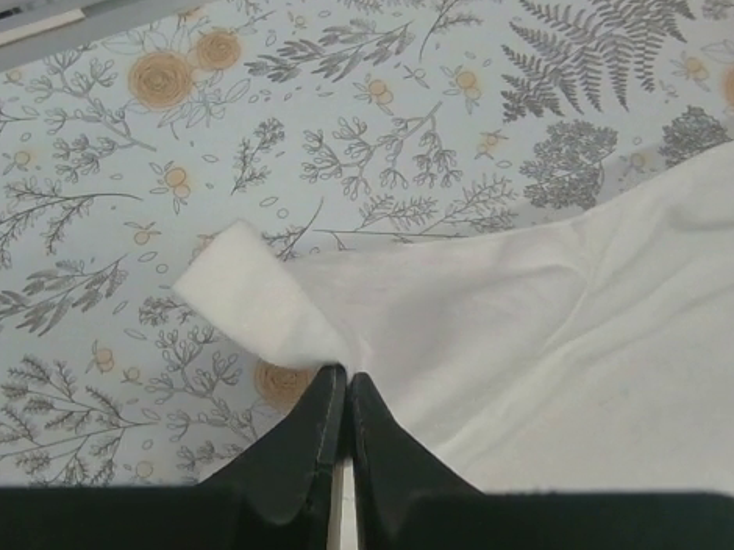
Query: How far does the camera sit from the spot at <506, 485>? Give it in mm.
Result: 349 mm
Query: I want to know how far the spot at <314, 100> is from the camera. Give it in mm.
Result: 392 mm
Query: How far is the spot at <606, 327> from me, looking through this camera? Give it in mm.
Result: 367 mm
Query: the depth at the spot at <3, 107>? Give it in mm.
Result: 374 mm
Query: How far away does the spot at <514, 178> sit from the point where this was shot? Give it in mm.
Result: 392 mm
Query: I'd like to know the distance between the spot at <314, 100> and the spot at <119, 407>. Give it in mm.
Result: 220 mm
